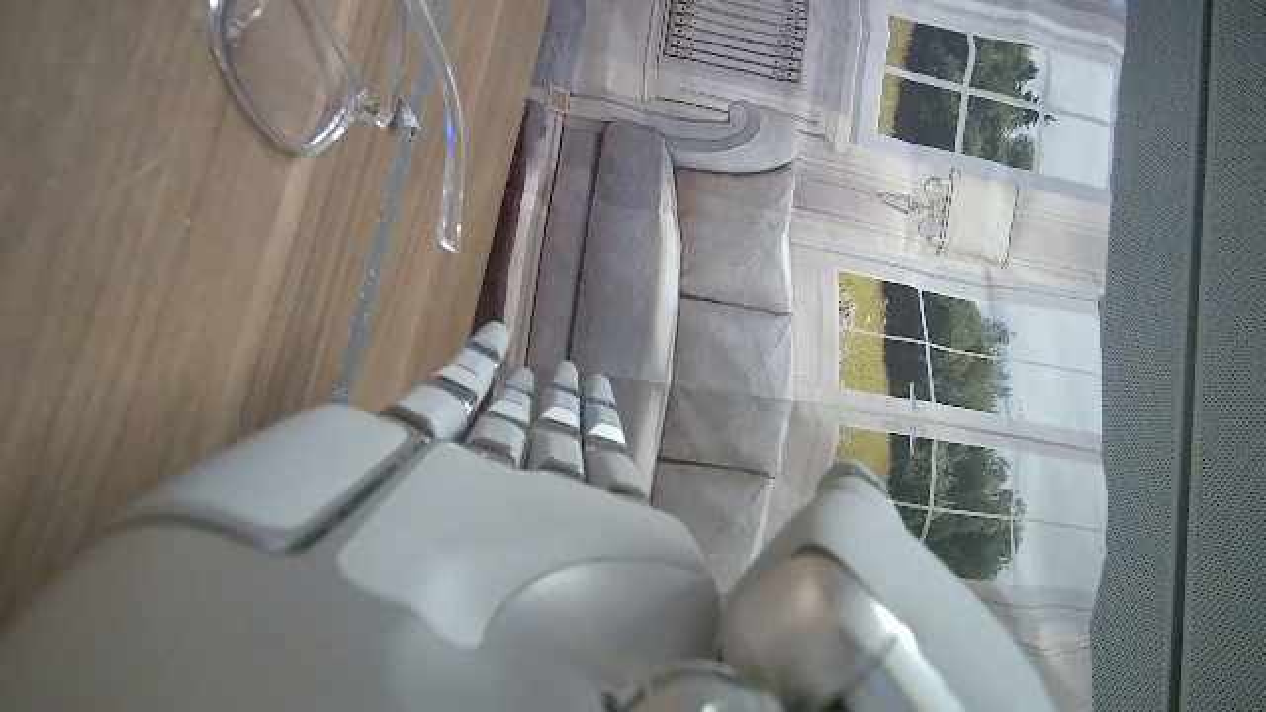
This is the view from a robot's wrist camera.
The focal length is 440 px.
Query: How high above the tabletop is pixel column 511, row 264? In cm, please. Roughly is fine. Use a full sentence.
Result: Pixel column 511, row 264 is 3 cm above the tabletop.
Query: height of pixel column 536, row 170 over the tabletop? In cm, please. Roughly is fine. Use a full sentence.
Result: Measured up from the tabletop, pixel column 536, row 170 is at 3 cm.
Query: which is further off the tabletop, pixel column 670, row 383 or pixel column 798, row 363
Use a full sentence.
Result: Of pixel column 670, row 383 and pixel column 798, row 363, pixel column 798, row 363 is higher.
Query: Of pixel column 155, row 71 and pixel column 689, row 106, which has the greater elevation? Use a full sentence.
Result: The one that's higher is pixel column 689, row 106.
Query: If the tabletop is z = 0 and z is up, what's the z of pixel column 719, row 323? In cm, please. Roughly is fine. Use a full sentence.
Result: Measured up from the tabletop, pixel column 719, row 323 is at 29 cm.
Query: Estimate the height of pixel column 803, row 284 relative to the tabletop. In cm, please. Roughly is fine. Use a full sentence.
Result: Relative to the tabletop, the height of pixel column 803, row 284 is 40 cm.
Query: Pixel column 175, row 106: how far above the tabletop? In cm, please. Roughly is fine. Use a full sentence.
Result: Measured up from the tabletop, pixel column 175, row 106 is at 0 cm.
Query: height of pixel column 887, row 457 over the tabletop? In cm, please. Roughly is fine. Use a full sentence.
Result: Relative to the tabletop, the height of pixel column 887, row 457 is 53 cm.
